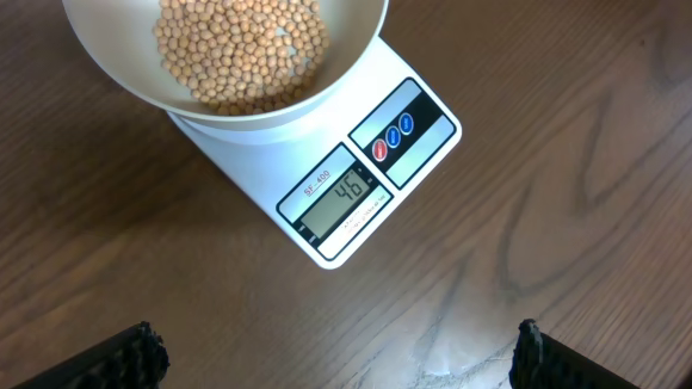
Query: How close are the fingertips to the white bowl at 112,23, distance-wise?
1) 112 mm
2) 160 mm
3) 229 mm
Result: 3)
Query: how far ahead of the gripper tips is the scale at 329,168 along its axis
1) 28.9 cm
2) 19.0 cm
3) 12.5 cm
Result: 2)
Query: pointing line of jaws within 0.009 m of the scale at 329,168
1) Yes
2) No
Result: 2)
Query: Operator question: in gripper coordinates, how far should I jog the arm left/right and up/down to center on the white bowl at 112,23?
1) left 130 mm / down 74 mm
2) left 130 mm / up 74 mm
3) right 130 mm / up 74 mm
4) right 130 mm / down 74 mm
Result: 2)
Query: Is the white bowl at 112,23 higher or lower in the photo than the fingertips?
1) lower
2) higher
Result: 2)
